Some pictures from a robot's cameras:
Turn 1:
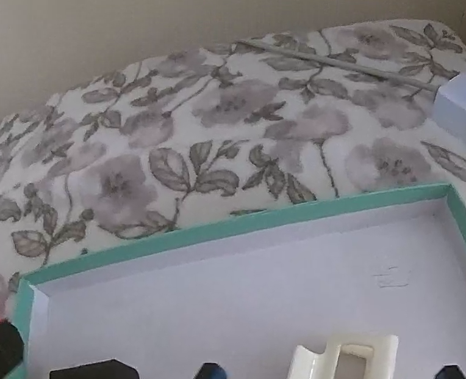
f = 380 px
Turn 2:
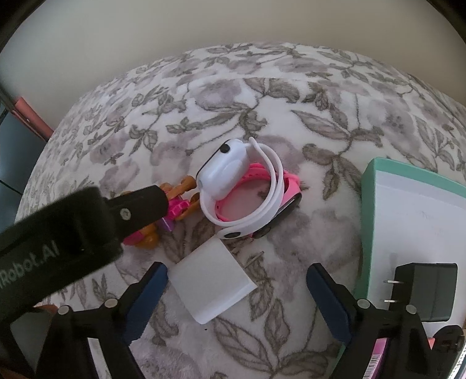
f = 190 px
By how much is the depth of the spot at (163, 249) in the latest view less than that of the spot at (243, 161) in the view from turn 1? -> 0.135 m
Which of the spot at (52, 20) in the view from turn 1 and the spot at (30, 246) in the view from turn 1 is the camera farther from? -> the spot at (52, 20) in the view from turn 1
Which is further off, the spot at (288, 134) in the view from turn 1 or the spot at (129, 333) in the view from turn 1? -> the spot at (288, 134) in the view from turn 1
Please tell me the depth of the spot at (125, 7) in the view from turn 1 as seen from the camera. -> 0.417 m
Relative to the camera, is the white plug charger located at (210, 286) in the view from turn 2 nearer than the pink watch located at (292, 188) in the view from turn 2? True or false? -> true
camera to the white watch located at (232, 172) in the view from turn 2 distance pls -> 0.120 m
